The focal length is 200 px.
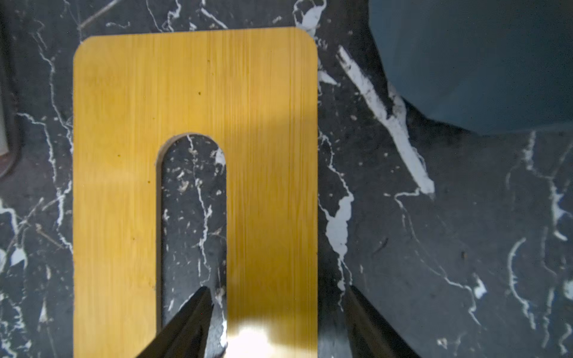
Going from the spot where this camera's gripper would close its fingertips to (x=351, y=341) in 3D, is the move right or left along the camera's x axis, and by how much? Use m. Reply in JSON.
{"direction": "right", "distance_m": 0.031}

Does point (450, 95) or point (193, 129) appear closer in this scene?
point (450, 95)

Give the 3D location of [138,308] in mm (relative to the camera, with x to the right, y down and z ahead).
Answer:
(-75, 63, 107)

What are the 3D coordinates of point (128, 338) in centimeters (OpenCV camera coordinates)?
(-8.0, 7.8, 10.7)

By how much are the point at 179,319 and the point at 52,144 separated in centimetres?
11.7

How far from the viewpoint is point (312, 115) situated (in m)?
0.101

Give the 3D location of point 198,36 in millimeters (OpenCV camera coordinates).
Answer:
(-42, -72, 106)

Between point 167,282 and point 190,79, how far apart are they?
0.331 feet

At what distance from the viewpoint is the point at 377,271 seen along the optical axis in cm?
10.1

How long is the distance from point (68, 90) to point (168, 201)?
0.263 ft

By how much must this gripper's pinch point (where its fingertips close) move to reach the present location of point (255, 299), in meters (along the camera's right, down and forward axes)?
(-0.012, 0.005, 0.006)

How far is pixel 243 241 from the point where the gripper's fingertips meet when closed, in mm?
30

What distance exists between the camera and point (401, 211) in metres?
0.101

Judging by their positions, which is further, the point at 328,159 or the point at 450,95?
the point at 328,159

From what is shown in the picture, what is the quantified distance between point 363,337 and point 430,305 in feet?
0.167

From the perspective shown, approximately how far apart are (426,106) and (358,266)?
7.5 centimetres

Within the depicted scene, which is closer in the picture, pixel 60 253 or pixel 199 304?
pixel 199 304

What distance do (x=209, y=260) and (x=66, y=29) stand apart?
5.57 inches

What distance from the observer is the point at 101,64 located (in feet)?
0.356

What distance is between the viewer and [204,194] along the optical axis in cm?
10.6

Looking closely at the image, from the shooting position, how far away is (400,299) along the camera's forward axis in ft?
0.330

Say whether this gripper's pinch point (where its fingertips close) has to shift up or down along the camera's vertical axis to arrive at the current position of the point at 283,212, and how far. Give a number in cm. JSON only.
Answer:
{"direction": "up", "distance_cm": 3.6}

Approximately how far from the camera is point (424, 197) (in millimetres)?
100

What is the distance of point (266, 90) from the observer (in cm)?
10.3

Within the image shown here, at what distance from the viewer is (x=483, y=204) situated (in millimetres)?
99
